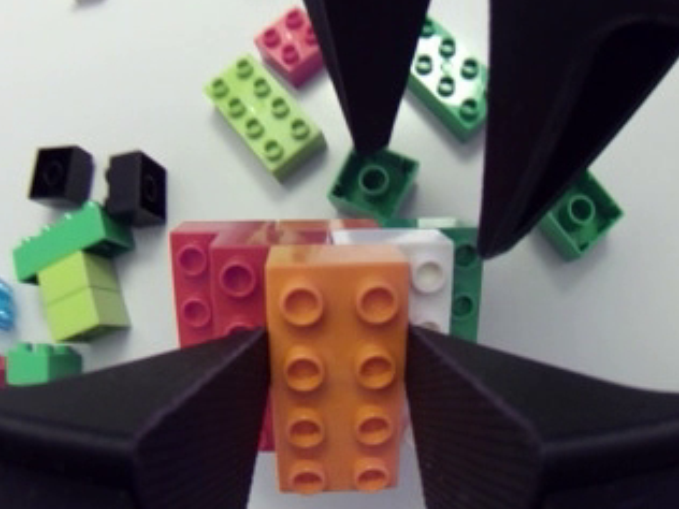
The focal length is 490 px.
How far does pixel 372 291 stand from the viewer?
109 mm

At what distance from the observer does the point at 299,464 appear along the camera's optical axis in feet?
0.38

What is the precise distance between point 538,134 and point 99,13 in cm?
32.2

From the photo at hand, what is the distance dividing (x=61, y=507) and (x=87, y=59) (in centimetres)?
31.6

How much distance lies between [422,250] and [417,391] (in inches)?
1.68

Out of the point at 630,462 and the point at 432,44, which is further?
the point at 432,44

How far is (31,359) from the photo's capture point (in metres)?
0.21

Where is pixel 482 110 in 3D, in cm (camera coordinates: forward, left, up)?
(21.4, -6.7, 6.6)

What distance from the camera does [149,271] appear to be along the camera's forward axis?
24.2 centimetres

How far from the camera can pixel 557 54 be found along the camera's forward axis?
0.06m

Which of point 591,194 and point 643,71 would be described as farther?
point 591,194

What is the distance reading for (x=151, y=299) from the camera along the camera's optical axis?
0.24 m

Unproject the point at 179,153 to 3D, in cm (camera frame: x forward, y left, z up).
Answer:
(25.1, 8.7, 5.4)

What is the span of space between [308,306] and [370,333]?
0.02 m

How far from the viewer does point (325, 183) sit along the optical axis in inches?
9.35

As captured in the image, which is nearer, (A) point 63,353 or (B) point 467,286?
(B) point 467,286

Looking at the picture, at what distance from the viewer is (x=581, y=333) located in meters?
0.21

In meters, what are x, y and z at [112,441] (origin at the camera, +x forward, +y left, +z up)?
(0.039, 0.021, -0.018)

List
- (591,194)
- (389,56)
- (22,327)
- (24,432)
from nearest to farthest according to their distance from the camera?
(24,432)
(389,56)
(591,194)
(22,327)

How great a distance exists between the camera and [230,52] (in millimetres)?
258

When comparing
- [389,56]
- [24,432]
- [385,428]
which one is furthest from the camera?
[389,56]

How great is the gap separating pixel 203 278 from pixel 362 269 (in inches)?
2.22
